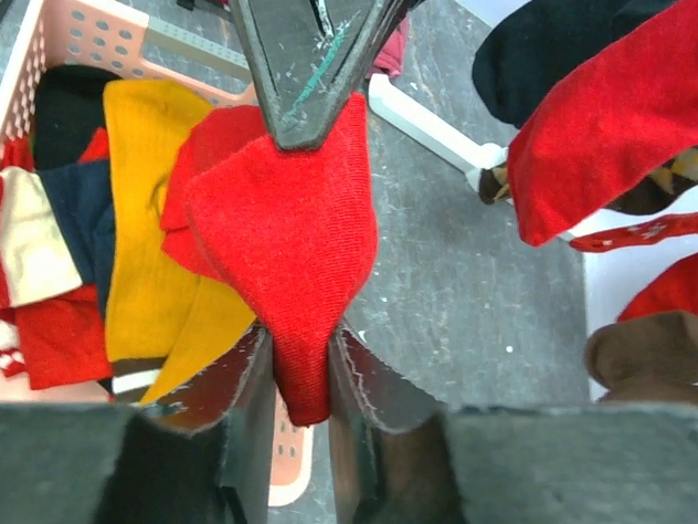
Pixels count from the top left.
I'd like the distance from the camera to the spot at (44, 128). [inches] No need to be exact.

12

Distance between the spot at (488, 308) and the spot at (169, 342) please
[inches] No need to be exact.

15

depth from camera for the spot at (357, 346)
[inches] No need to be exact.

4

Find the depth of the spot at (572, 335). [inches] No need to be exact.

25

